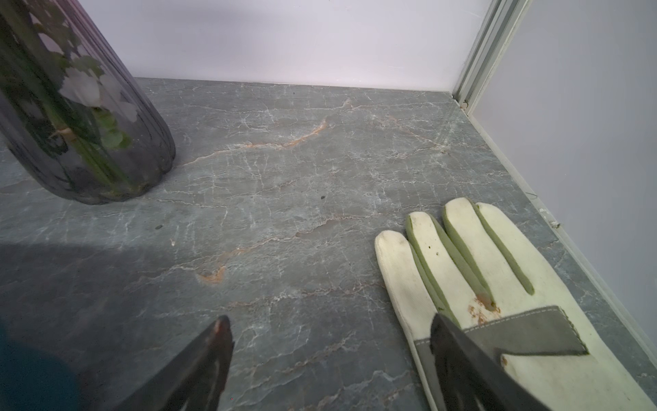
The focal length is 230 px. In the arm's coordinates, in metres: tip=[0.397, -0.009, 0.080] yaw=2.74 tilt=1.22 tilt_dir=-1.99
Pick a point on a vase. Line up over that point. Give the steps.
Vase: at (85, 130)
Going straight down, the gripper lands at: (326, 365)
Offset right in the picture ≈ -0.181 m
Offset up in the picture ≈ 0.119 m
Picture right, in the arm's axes = (cos(yaw), sin(yaw)) = (cos(2.74), sin(2.74)) = (-0.920, 0.391)
Picture up, in the arm's axes = (-sin(yaw), cos(yaw)) = (-0.391, -0.920)
Move = offset right × picture right + offset up × picture up = -0.181 × (-0.920, 0.391) + 0.119 × (-0.391, -0.920) = (0.120, -0.180) m
Target = tip + move = (0.397, -0.009) + (0.120, -0.180) = (0.517, -0.189) m
Length of the move = √(0.120² + (-0.180)²) = 0.216 m
Lined up before moving (within 0.02 m)? 0.216 ≥ 0.02, so no
